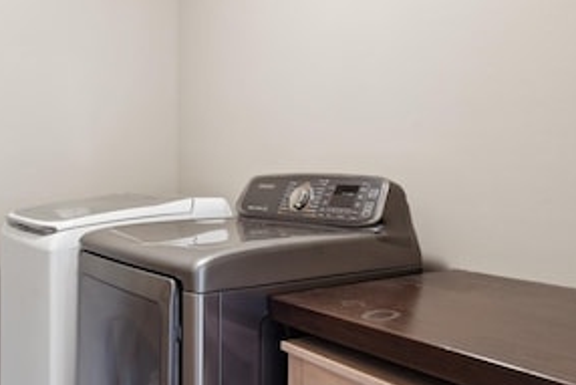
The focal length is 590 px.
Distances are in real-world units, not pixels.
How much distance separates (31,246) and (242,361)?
944 mm

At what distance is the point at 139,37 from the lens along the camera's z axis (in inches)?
105

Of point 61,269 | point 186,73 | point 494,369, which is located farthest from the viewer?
point 186,73

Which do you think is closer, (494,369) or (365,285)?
(494,369)

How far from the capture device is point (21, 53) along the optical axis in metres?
2.33

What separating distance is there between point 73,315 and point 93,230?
0.25 meters

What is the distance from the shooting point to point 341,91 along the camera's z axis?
1.88 meters

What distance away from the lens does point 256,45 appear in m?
2.25

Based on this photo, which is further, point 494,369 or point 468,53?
point 468,53

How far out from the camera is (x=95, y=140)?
255 cm

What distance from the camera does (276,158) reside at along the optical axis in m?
2.16

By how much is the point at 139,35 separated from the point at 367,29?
1.29 metres

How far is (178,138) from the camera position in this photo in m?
2.79

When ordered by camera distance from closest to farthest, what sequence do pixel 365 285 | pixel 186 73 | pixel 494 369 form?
pixel 494 369
pixel 365 285
pixel 186 73

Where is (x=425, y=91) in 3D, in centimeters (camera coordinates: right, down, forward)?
(37, -28, 163)

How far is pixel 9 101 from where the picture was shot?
7.57ft

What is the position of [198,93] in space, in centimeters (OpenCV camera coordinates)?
(-41, -45, 263)

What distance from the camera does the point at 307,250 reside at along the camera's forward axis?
1285 millimetres

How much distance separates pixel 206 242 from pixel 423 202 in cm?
65

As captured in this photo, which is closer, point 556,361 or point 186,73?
point 556,361

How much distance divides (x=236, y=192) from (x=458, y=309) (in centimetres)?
138

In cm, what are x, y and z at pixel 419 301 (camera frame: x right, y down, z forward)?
(25, 21, 119)

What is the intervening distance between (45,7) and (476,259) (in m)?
1.95
